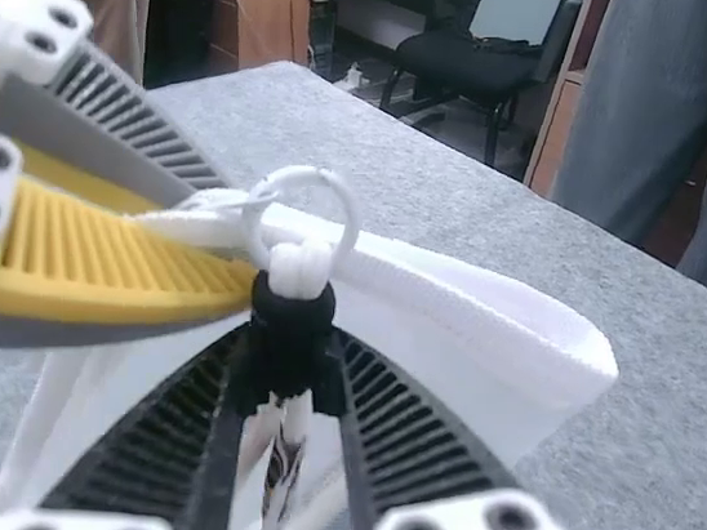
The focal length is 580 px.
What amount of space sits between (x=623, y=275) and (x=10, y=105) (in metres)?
0.504

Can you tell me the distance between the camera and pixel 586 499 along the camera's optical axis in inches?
14.10

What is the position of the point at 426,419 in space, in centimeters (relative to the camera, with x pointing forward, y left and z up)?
(10.1, -1.2, -2.6)

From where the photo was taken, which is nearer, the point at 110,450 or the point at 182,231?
the point at 110,450

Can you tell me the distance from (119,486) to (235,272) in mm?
59

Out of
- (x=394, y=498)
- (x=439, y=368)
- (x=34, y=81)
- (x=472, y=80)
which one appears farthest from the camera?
(x=472, y=80)

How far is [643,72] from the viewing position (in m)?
0.824

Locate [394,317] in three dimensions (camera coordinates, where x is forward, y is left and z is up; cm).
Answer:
(16.6, -1.1, -1.5)

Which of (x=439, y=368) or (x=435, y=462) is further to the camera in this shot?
(x=439, y=368)

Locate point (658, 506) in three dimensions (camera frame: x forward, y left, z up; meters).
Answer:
(0.359, -0.178, -0.141)

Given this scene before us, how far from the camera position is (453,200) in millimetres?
585

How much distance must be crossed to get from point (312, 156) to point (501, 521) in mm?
567

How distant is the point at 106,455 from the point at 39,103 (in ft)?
0.256

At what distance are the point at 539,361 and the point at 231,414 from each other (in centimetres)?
9.3

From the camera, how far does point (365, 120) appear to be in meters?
0.693

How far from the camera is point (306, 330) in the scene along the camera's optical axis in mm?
124

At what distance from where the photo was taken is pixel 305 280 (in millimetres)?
123

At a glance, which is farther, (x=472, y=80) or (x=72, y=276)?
(x=472, y=80)

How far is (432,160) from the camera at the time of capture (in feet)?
2.091

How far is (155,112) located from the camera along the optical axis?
0.139m

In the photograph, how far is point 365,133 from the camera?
0.671m

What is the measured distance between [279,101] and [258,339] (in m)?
0.632

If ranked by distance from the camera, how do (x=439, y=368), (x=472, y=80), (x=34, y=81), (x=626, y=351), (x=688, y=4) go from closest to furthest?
1. (x=34, y=81)
2. (x=439, y=368)
3. (x=626, y=351)
4. (x=688, y=4)
5. (x=472, y=80)
